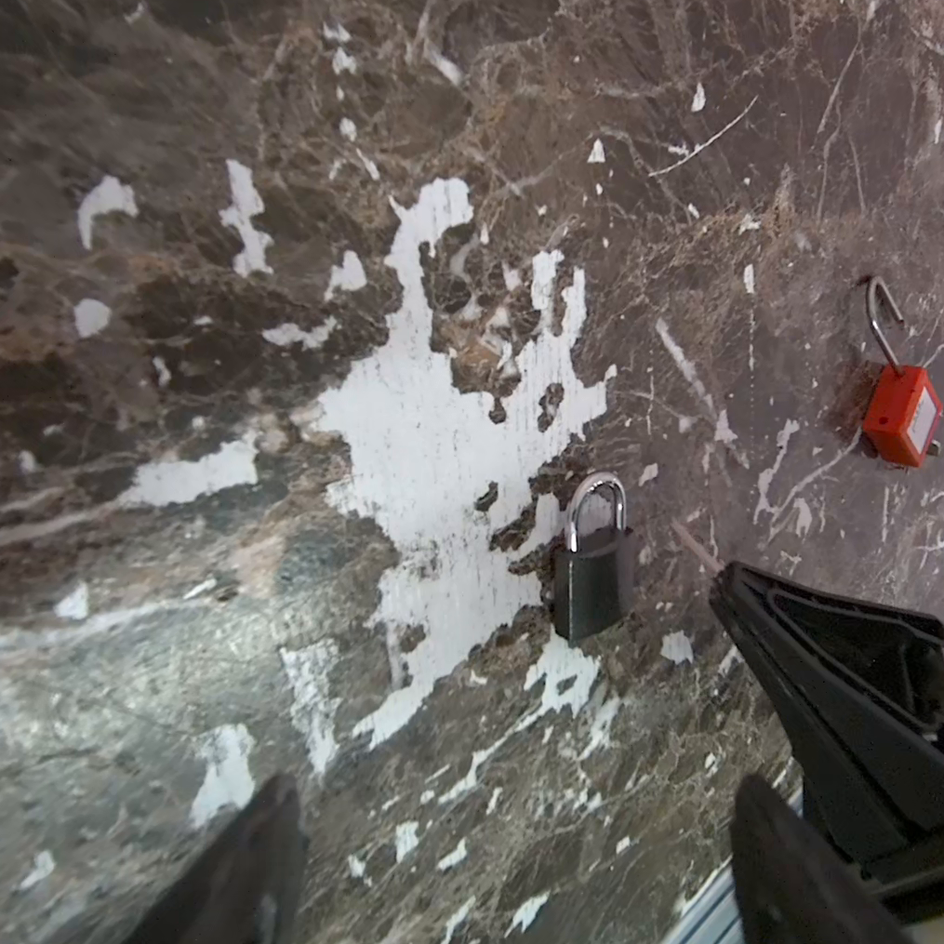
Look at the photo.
measured fingertip distance to the black padlock at (594, 575) (mm)	113
forward distance from fingertips along the gripper's axis to the red padlock at (902, 419) (mm)	242
lateral gap from the jaws to the red padlock at (902, 419) (mm; count right as positive)	+213
